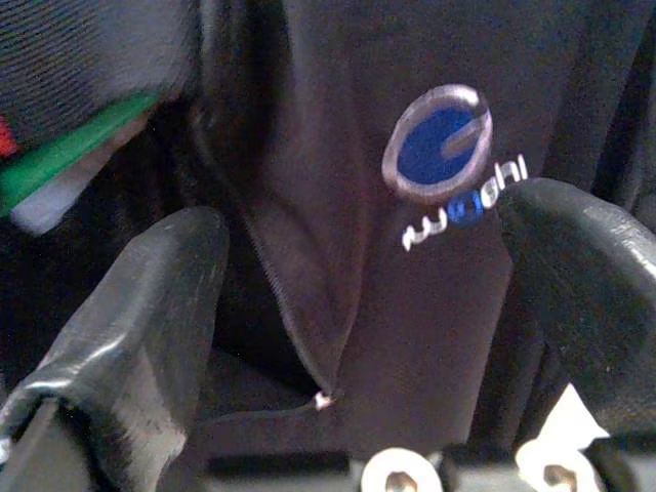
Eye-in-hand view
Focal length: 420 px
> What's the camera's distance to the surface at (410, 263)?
0.158 meters.
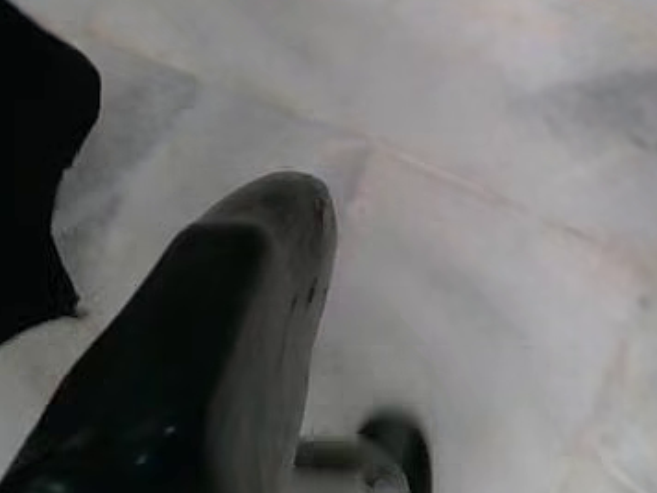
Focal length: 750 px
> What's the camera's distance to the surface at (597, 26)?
0.631 meters.
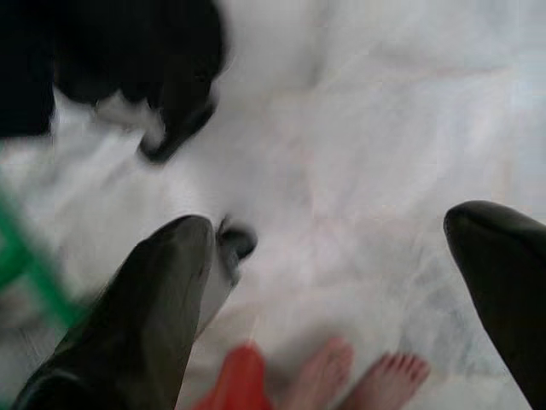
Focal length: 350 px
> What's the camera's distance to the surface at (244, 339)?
0.680 meters.
